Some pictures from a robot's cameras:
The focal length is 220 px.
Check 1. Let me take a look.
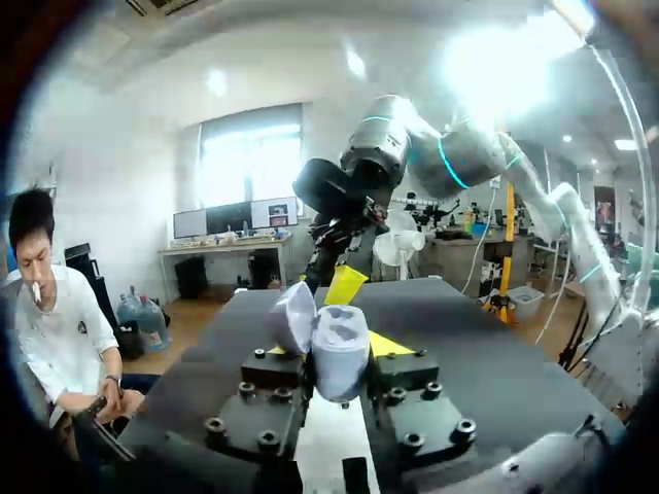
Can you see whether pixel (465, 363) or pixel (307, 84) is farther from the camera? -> pixel (307, 84)
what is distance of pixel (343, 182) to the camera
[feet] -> 0.8 feet
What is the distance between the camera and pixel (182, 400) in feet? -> 0.7 feet
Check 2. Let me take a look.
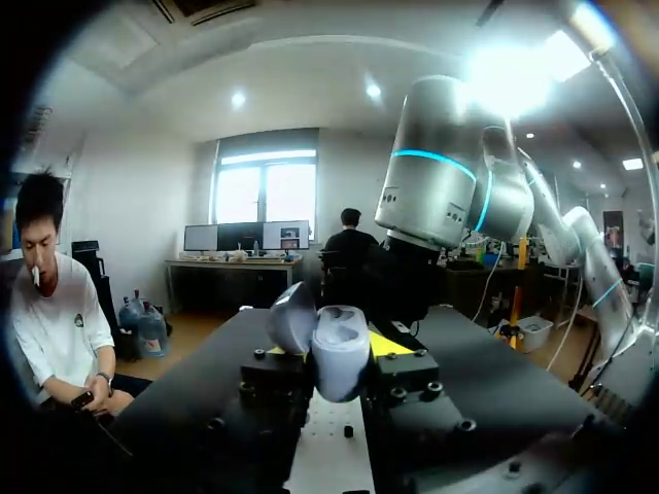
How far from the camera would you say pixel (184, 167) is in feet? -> 7.7 feet
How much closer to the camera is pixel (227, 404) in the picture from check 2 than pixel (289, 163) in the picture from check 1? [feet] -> 8.2 feet
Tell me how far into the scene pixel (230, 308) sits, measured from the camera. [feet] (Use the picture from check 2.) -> 8.7 feet
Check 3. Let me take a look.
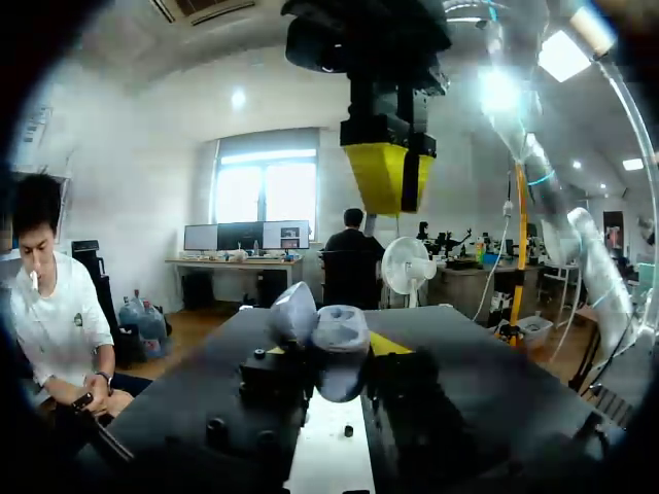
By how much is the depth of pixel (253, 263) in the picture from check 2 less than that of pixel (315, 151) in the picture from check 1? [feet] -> 2.1 feet
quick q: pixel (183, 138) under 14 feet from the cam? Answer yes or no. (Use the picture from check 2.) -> yes
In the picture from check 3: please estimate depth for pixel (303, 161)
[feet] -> 9.2 feet
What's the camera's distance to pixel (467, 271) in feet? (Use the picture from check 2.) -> 4.4 feet
